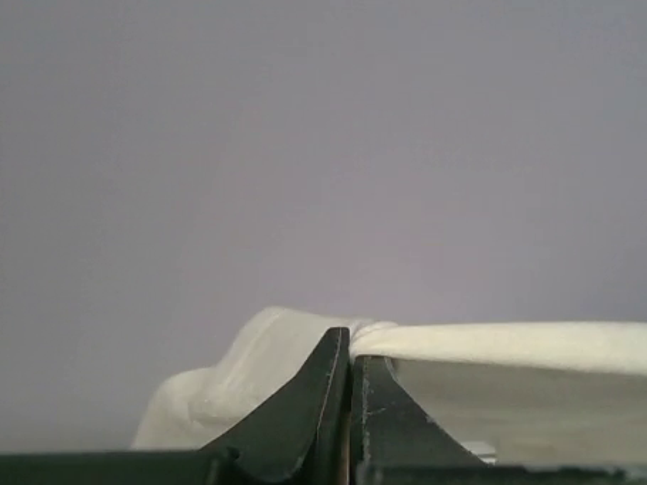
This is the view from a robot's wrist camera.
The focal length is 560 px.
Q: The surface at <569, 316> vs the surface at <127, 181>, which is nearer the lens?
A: The surface at <127, 181>.
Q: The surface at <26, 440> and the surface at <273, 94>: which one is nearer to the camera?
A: The surface at <273, 94>.
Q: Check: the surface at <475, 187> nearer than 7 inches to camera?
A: No.
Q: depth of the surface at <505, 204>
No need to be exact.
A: 18 inches.
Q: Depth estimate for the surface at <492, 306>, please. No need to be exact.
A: 22 inches.
